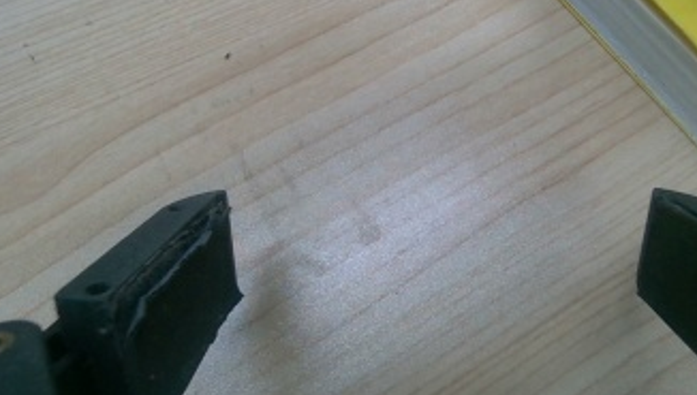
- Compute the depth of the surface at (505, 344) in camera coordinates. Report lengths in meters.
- The depth is 0.109 m.
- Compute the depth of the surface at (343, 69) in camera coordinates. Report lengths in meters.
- The depth is 0.137 m.
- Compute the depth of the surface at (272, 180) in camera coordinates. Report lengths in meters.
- The depth is 0.127 m.
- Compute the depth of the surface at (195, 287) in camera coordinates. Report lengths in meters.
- The depth is 0.078 m.
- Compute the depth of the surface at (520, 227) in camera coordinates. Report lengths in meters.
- The depth is 0.118 m.
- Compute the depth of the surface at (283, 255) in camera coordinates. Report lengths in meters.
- The depth is 0.121 m.
